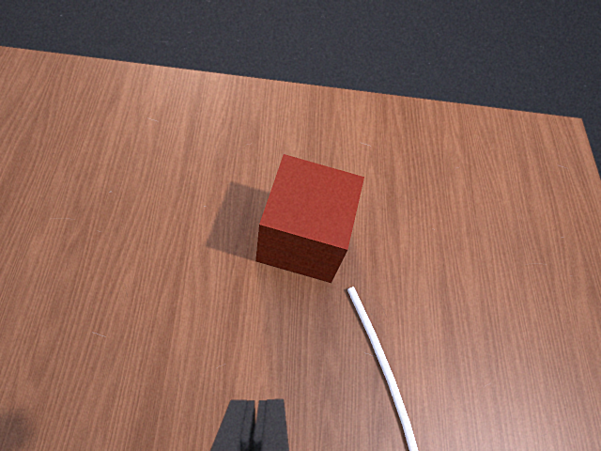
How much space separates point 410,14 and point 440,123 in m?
1.460

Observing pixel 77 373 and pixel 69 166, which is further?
pixel 69 166

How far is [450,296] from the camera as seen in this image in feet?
1.119

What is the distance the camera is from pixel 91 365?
29.0cm

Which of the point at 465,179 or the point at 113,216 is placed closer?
the point at 113,216

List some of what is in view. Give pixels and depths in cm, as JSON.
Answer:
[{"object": "block", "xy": [308, 218], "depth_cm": 29.3}]

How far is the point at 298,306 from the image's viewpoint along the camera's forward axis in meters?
0.323

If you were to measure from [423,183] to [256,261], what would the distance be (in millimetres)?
153

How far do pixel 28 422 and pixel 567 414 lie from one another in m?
0.334

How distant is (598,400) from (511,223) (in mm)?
138

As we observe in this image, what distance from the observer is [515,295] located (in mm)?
348

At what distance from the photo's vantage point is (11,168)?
346 mm

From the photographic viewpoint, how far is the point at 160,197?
1.147 feet

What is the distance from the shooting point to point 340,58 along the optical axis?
1.541 meters

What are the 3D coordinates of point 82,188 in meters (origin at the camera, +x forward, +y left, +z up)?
(0.345, 0.160, 0.027)

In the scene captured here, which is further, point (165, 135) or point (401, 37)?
point (401, 37)

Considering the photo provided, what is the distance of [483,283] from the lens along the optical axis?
0.349 m

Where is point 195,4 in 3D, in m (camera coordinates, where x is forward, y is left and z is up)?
(1.578, 0.350, 0.738)
